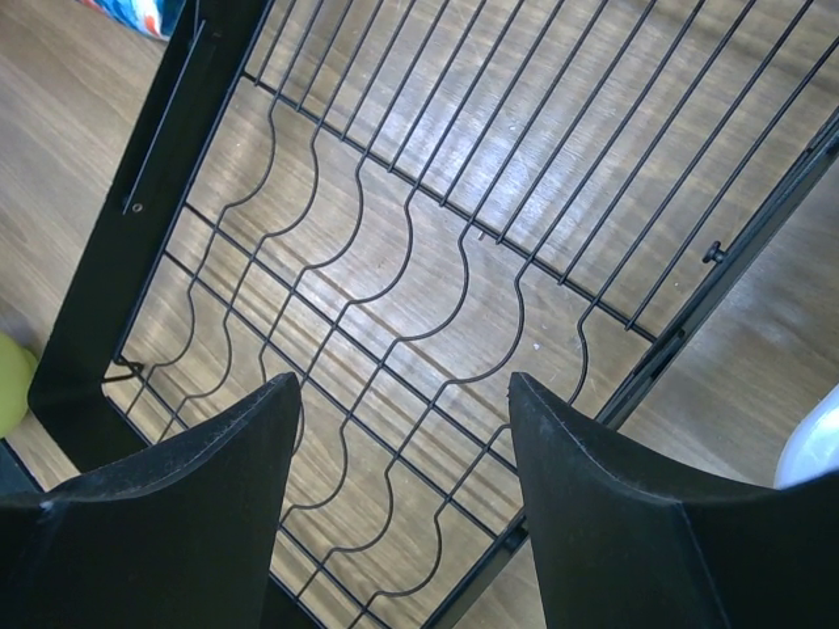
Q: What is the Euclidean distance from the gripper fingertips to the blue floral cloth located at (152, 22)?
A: approx 30.0 cm
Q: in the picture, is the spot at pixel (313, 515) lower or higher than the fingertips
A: lower
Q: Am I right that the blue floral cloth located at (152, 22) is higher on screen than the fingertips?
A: yes
